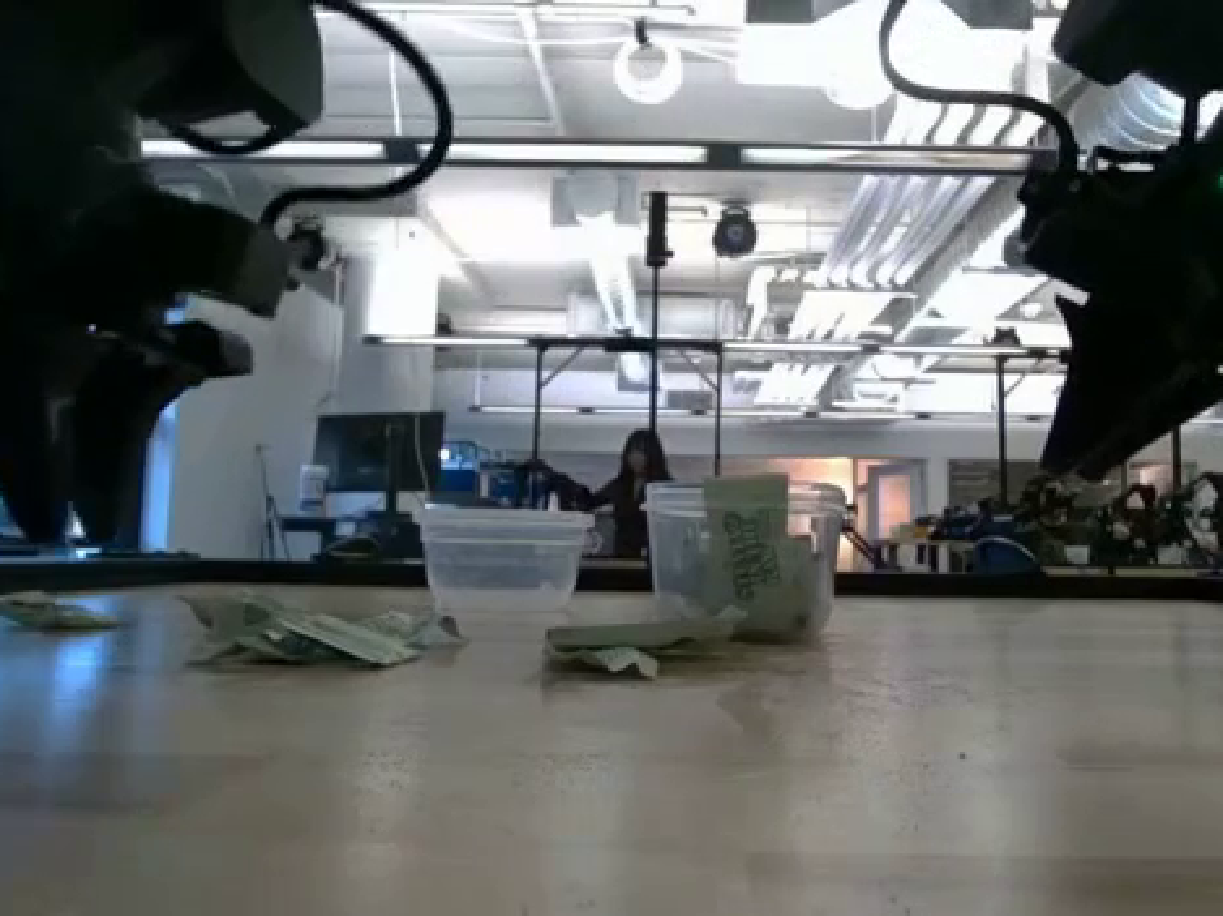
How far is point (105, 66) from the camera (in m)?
0.30
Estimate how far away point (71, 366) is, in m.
0.30
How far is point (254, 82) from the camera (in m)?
0.30
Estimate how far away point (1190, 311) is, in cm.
30.4
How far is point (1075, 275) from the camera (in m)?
0.31
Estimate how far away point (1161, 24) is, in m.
0.31
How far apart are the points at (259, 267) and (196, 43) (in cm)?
7.7
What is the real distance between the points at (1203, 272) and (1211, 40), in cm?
8.6
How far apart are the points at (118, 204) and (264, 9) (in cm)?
8.8
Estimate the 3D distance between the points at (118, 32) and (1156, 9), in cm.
36.8
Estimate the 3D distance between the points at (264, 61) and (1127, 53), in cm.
32.0
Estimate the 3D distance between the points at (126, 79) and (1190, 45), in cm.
38.8
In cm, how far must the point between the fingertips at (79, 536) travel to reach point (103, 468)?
3.2
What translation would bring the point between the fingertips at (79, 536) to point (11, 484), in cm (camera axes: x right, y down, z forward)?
-0.7, -2.1, -2.5
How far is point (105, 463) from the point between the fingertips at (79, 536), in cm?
3.4
